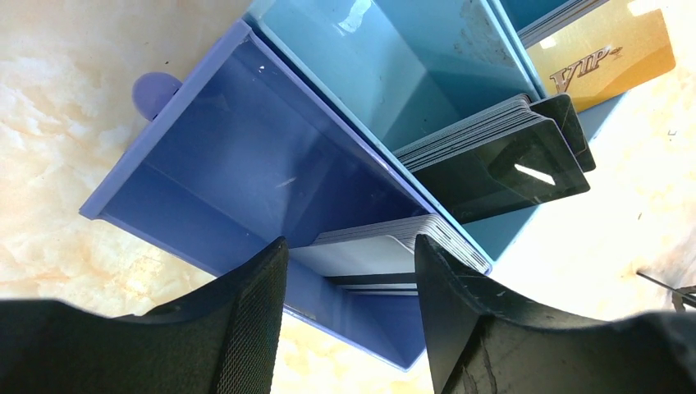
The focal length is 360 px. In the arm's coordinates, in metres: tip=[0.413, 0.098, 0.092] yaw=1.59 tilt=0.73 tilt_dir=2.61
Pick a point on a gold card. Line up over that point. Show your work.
Gold card: pixel (607, 52)
Going straight down, the gripper lands at: (304, 202)
Error right in the picture ≈ 0.140 m
Error up in the picture ≈ 0.083 m
Picture right, in the arm's axes = (cos(yaw), sin(yaw)) = (cos(1.59), sin(1.59)) = (-0.019, 1.000)
Picture up, in the arm's axes = (-sin(yaw), cos(yaw)) = (-1.000, -0.019)
Move = error right × picture right + error up × picture up = 0.140 × (-0.019, 1.000) + 0.083 × (-1.000, -0.019) = (-0.086, 0.138) m
New position = tip + move = (0.413, 0.098) + (-0.086, 0.138) = (0.327, 0.236) m
Length of the move = √((-0.086)² + 0.138²) = 0.163 m
Lined up before the move (within 0.02 m)? 0.163 ≥ 0.02, so no
